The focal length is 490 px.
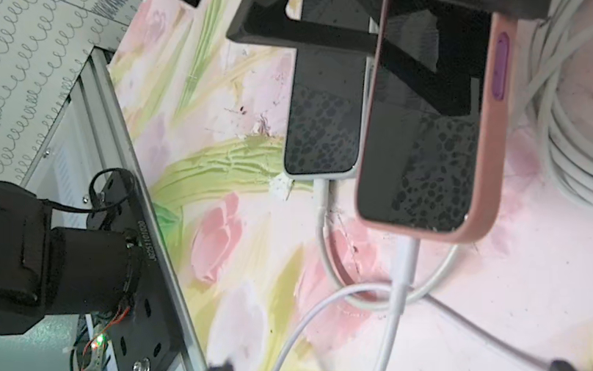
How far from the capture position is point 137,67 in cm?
56.1

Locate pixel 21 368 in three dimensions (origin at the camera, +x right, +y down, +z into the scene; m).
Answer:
(-0.278, 0.171, 0.610)

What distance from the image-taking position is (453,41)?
167 millimetres

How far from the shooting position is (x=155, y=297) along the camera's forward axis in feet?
1.421

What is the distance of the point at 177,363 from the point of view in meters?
0.411

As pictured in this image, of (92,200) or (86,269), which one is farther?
(92,200)

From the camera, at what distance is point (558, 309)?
0.659 ft

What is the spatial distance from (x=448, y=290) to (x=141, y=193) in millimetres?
340

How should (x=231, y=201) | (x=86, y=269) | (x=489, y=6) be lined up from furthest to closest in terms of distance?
(x=86, y=269) > (x=231, y=201) > (x=489, y=6)

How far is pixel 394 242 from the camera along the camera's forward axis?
27.4 cm

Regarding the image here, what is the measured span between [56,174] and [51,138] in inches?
2.55

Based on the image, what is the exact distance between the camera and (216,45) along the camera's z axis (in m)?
0.447

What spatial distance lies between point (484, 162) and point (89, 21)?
614 millimetres

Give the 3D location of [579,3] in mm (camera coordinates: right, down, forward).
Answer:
(130, -78, 199)

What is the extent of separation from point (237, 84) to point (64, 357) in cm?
30.7

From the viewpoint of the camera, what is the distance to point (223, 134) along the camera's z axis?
0.416m

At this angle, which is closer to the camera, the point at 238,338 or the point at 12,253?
the point at 238,338

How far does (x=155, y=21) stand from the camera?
548 mm

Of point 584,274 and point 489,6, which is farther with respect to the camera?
point 584,274

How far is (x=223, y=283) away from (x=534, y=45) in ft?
0.873

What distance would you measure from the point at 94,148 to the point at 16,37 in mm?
158

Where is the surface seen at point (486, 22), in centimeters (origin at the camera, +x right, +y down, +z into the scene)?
(6.3, -5.0, 14.9)

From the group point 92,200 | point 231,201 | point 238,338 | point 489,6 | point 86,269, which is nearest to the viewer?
point 489,6
